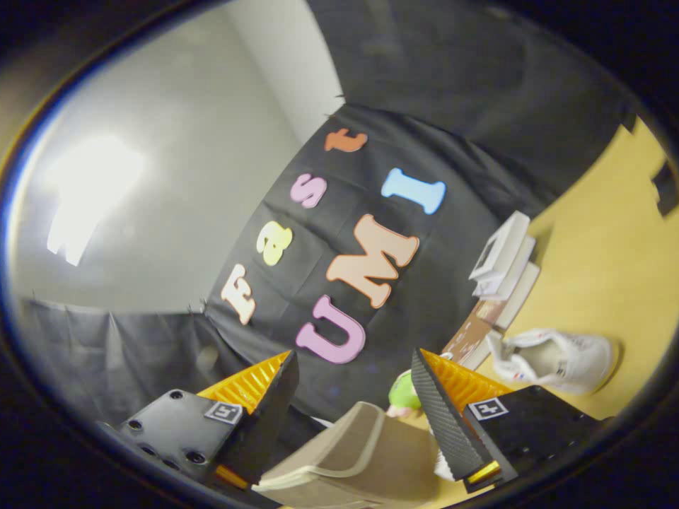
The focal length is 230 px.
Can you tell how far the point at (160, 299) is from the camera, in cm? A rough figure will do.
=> ~142 centimeters.
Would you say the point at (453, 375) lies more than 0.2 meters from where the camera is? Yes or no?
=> No.
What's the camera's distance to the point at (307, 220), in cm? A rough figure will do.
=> ~119 centimeters.
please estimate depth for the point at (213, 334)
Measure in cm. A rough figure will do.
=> ~120 centimeters.
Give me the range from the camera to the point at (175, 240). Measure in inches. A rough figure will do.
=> ~57 inches.
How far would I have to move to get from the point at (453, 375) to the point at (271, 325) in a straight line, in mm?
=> ~1145 millimeters.
